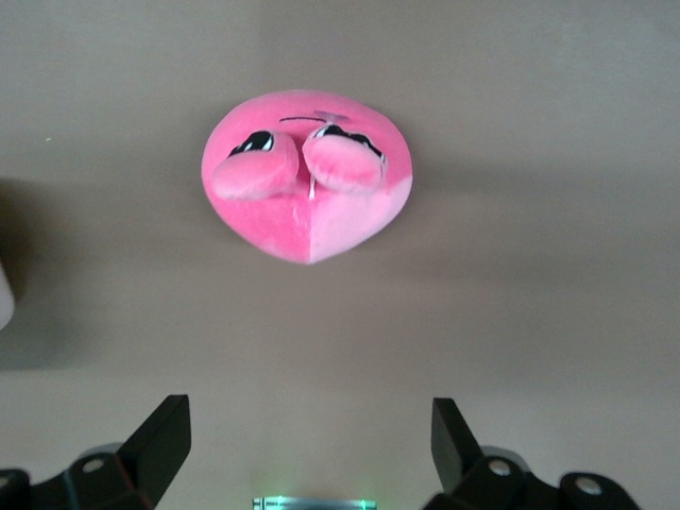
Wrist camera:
The toy seen at <329, 170>: still ahead of the fingertips after they advance 7 cm in the direction they face? Yes or no?
Yes
What's the lateral misalignment of the toy seen at <329, 170> relative to the jaws (cm)?
Right 0.4 cm
in the cam frame, jaws up or down toward the toy seen at <329, 170>
Up
